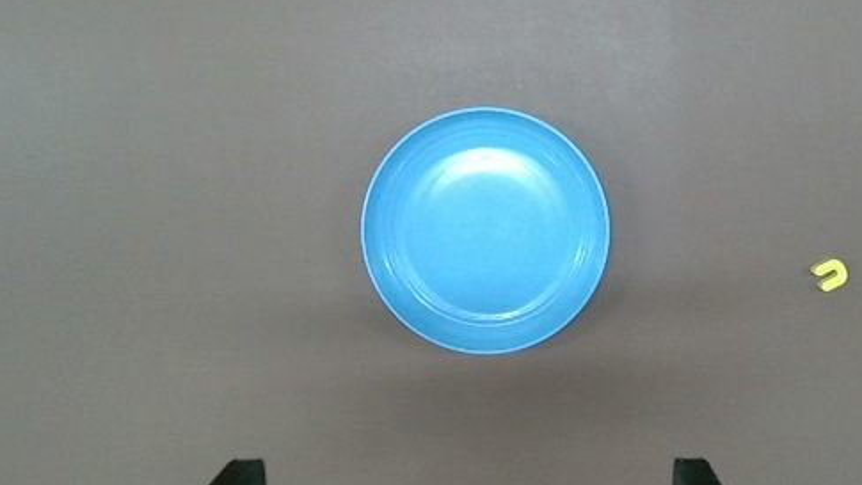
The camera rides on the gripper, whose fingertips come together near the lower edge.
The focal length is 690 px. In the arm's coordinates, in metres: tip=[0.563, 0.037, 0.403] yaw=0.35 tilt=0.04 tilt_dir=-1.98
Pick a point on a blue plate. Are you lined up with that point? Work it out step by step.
Blue plate: at (484, 224)
Spot straight below the gripper: (517, 232)
Gap right in the picture ≈ -0.026 m
Gap up in the picture ≈ 0.006 m
Picture right, in the arm's axes = (cos(yaw), sin(yaw)) = (cos(0.35), sin(0.35)) = (0.939, 0.343)
Picture up, in the arm's axes = (-sin(yaw), cos(yaw)) = (-0.343, 0.939)
Move = gap right × picture right + gap up × picture up = -0.026 × (0.939, 0.343) + 0.006 × (-0.343, 0.939) = (-0.026, -0.003) m
New position = tip + move = (0.563, 0.037) + (-0.026, -0.003) = (0.537, 0.034) m
Length of the move = √((-0.026)² + (-0.003)²) = 0.026 m
Lined up (within 0.02 m)? 0.026 ≥ 0.02, so no
